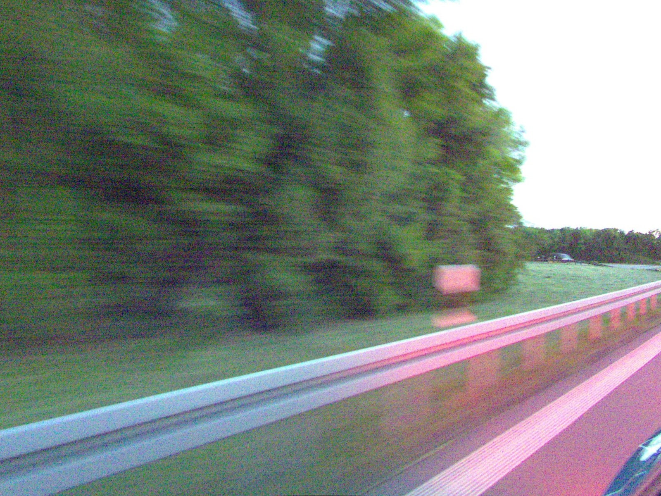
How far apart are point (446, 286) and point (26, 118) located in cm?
1128

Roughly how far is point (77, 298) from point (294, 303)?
3.72m

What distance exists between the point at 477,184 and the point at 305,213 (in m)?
10.2

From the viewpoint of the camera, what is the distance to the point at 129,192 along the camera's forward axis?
28.7 feet

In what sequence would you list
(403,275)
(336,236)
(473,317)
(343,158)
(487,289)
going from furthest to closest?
(487,289) > (403,275) > (473,317) > (336,236) > (343,158)

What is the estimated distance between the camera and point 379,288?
389 inches

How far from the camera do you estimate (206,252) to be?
25.6 feet

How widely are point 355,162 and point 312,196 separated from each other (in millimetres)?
1329

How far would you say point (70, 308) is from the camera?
5913mm

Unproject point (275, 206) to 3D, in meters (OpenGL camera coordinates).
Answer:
(-1.04, 0.77, -7.82)

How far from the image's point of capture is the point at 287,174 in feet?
28.4

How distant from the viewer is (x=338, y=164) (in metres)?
9.30

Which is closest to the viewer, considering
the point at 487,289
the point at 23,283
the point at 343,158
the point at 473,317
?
the point at 23,283

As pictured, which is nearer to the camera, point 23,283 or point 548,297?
point 23,283

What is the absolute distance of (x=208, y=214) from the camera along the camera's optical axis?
23.0ft

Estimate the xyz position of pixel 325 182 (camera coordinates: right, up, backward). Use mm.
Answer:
(-104, 1314, -8612)

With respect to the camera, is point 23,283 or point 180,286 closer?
point 23,283

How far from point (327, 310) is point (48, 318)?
5402 millimetres

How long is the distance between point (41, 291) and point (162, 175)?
261cm

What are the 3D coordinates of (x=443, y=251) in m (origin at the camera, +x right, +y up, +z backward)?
(3.13, -0.08, -11.48)

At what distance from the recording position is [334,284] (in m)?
9.54

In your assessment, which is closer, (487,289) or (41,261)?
(41,261)

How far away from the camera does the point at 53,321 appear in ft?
18.2
